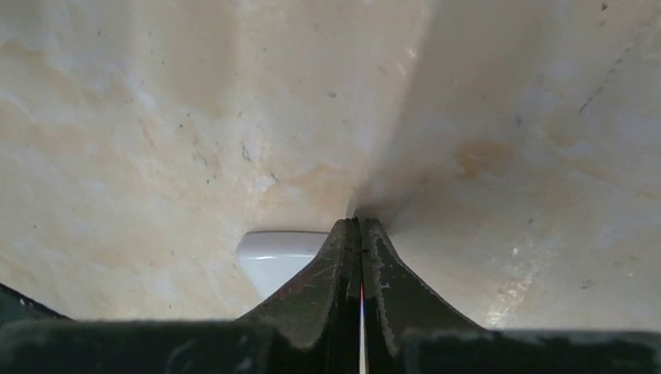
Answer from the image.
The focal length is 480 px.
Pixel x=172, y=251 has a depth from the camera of 20.7 cm.
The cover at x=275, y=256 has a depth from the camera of 16.8 cm.
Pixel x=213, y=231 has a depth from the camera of 18.6 cm.
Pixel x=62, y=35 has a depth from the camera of 15.5 cm.
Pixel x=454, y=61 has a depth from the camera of 10.7 cm.
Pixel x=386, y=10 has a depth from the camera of 10.7 cm.
